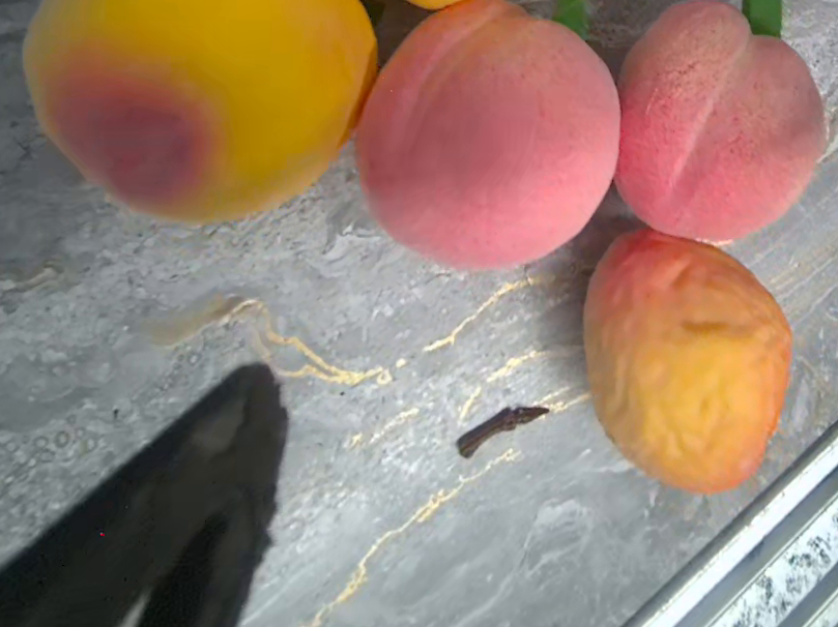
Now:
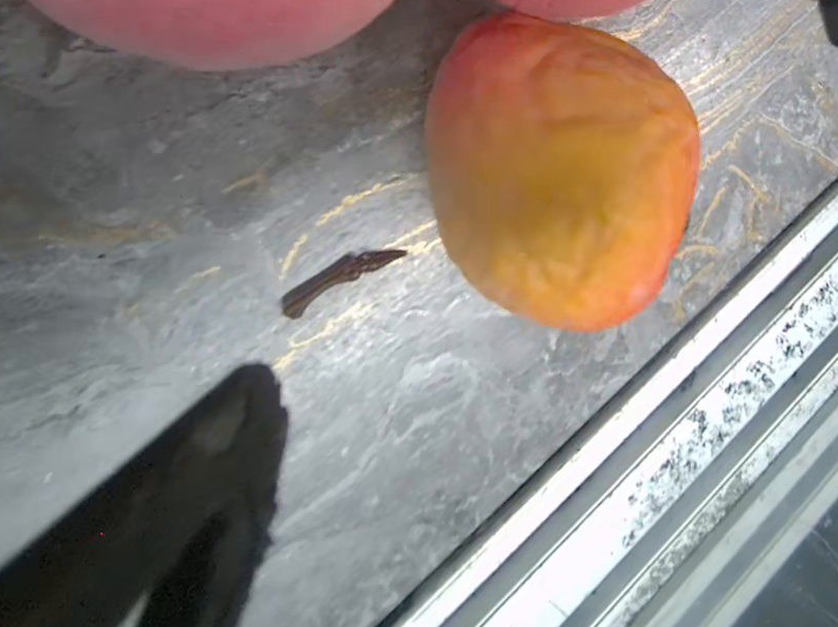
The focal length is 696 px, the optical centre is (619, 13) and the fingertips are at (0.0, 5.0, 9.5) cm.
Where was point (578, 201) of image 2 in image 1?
[709, 388]
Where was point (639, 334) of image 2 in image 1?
[720, 501]
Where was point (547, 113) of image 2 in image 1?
[687, 317]
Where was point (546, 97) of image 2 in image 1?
[686, 304]
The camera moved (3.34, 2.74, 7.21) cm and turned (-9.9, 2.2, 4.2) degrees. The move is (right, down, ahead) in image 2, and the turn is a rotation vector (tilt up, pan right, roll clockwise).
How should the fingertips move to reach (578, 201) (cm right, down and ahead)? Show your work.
Same point in image 1: (709, 388)
Lens distortion: small
With the camera's turn undone = (709, 388) rotated by (9.9, -2.2, -4.2) degrees = (697, 238)
Parallax in x = 697 − 578 = 119 px
Pixels from centre = 697 − 619 = 78 px
Depth = (focal length × move right − pixels from centre × move ahead) ÷ parallax = (696 × 3.34 − 78 × 7.21) ÷ 119 = (2324.64 − 562.38) ÷ 119 = 1762.26 ÷ 119 = 14.8 cm
Right of the camera ≈ -0.9 cm
Down from the camera ≈ 3.8 cm
Offset = (right, down, depth) − fingertips = (-0.9, 3.8, 14.8) − (0.0, 5.0, 9.5) = (-0.9, -1.2, 5.3) cm
Between the fingers? no
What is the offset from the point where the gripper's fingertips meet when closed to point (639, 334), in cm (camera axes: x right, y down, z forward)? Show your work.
Same point in image 1: (720, 501)
Lens distortion: small
With the camera's turn undone = (720, 501) rotated by (9.9, -2.2, -4.2) degrees = (712, 331)
Parallax in x = 712 − 639 = 73 px
Pixels from centre = 712 − 619 = 93 px
Depth = (focal length × move right − pixels from centre × move ahead) ÷ parallax = (696 × 3.34 − 93 × 7.21) ÷ 73 = (2324.64 − 670.53) ÷ 73 = 1654.11 ÷ 73 = 22.7 cm
Right of the camera ≈ 0.7 cm
Down from the camera ≈ 9.8 cm
Offset = (right, down, depth) − fingertips = (0.7, 9.8, 22.7) − (0.0, 5.0, 9.5) = (0.7, 4.8, 13.2) cm
Between the fingers? no
